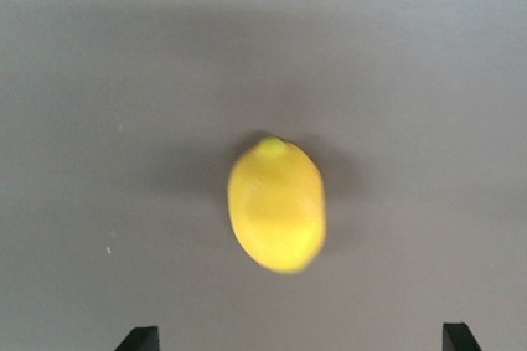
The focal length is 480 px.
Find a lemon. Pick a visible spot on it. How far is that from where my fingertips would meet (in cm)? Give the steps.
Where the fingertips would meet: at (301, 333), depth ≈ 16.4 cm
Lemon: at (275, 187), depth ≈ 28.8 cm
Forward = object depth − fingertip depth = 28.8 − 16.4 = 12.4 cm
Right of the fingertips ≈ -2.3 cm
Down from the fingertips ≈ -4.2 cm
Total distance = √(forward² + right² + down²) = √(12.4² + (-2.3)² + (-4.2)²) = 13.3 cm
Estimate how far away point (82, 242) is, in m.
0.356
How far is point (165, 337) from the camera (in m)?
0.382
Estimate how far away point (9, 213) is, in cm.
35.0
